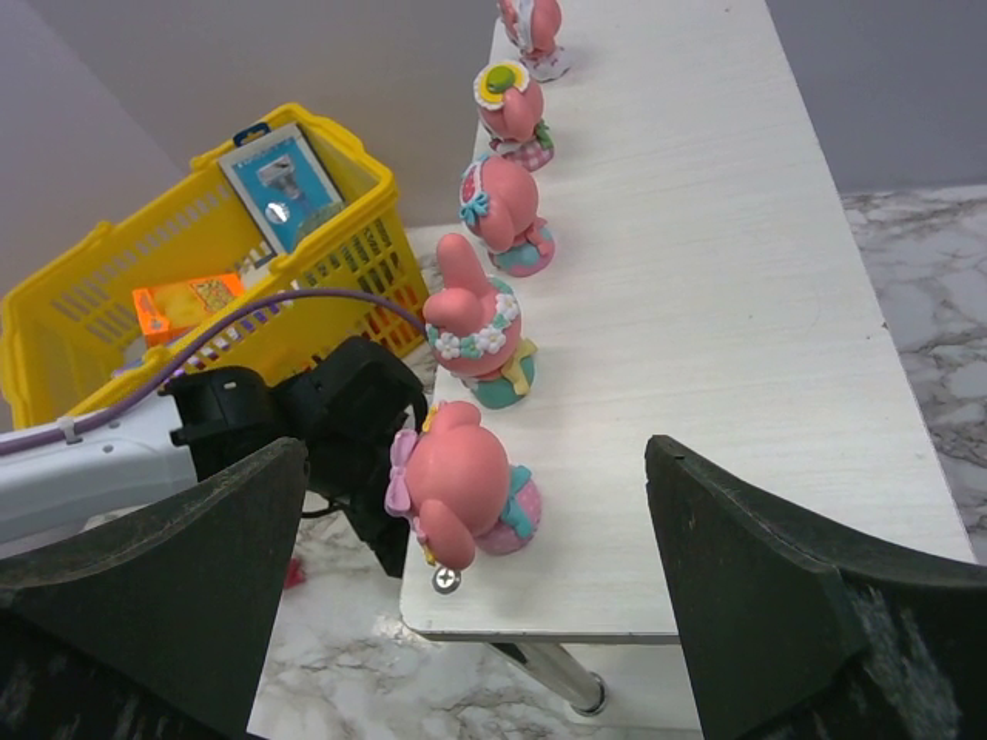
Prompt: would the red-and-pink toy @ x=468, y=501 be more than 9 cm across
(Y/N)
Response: N.

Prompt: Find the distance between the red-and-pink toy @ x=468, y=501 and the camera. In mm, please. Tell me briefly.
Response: The depth of the red-and-pink toy @ x=468, y=501 is 201 mm.

